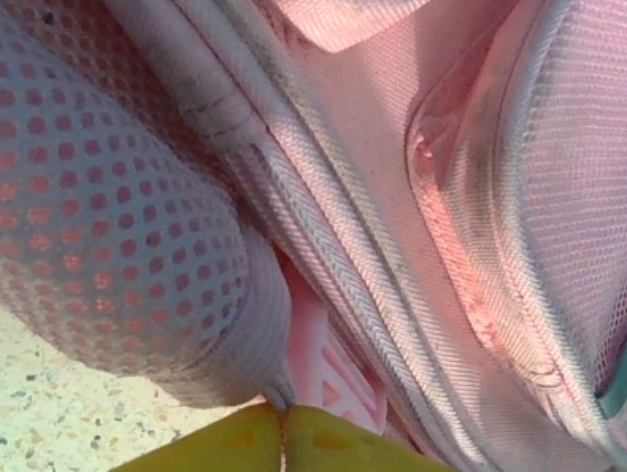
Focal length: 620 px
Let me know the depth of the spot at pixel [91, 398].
157 mm
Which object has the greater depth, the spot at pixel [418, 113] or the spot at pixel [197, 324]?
the spot at pixel [418, 113]
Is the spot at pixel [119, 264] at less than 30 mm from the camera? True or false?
false
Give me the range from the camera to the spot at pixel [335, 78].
91 mm
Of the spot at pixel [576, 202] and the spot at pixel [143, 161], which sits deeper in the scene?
the spot at pixel [576, 202]
